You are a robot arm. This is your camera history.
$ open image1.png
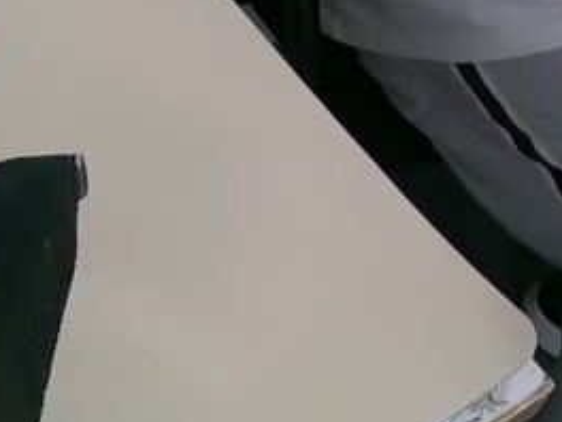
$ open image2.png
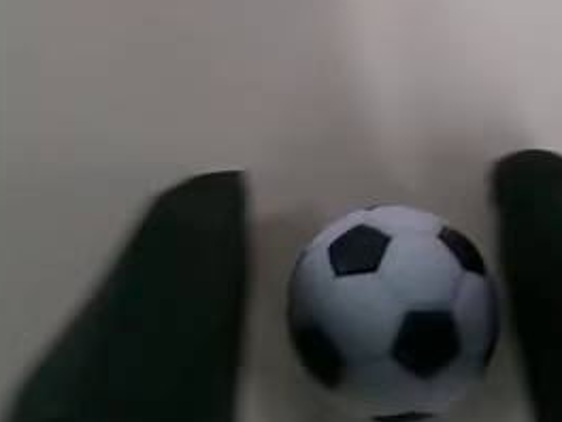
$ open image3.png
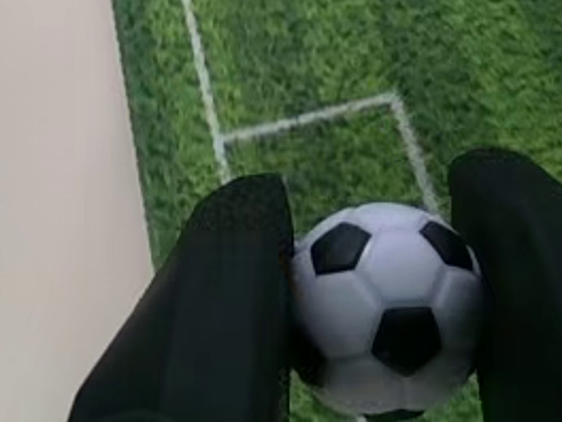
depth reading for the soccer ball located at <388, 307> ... 8.1 cm
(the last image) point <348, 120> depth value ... 14.1 cm
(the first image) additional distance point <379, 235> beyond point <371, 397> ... 4.0 cm
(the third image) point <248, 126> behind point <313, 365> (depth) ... 5.7 cm
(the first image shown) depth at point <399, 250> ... 28.0 cm
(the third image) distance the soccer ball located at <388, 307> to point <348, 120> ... 6.5 cm
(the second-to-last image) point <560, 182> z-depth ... 8.1 cm
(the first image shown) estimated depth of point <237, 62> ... 32.4 cm
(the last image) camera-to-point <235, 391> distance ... 6.4 cm
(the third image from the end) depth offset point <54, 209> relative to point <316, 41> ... -69.1 cm
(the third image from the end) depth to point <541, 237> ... 68.8 cm
